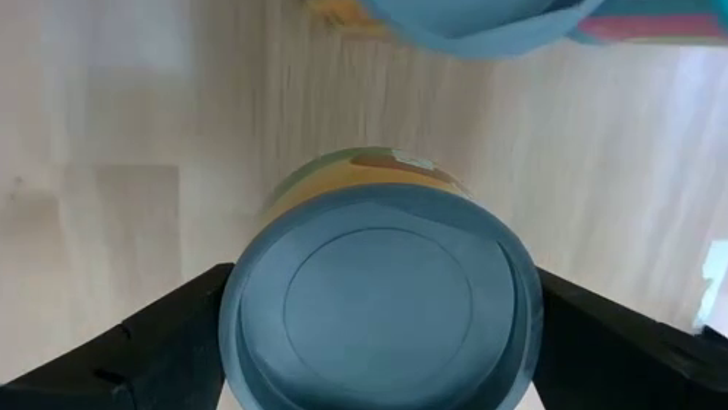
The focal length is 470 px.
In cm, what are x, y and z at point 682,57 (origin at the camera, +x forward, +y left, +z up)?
(16.7, -10.9, 5.1)

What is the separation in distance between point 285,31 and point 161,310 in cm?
8.6

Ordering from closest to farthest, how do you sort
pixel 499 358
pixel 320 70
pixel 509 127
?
pixel 499 358 → pixel 320 70 → pixel 509 127

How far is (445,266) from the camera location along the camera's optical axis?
0.093 meters

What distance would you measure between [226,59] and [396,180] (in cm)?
11.2

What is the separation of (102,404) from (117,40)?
14.2 centimetres

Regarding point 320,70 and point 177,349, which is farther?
point 320,70

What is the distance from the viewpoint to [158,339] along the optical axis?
70 millimetres

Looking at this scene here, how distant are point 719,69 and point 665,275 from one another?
0.082 m

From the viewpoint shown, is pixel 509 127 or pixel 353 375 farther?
pixel 509 127

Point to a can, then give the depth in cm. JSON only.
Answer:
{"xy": [381, 331], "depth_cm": 9.6}

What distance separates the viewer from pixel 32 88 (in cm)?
15.6

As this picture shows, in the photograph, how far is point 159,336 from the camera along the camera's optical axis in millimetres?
71

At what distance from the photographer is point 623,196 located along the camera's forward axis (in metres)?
0.181

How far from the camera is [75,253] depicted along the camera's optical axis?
17.8cm

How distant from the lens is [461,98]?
152 mm

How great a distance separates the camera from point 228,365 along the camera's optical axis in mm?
87

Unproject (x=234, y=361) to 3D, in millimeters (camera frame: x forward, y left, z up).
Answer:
(87, 24, -29)
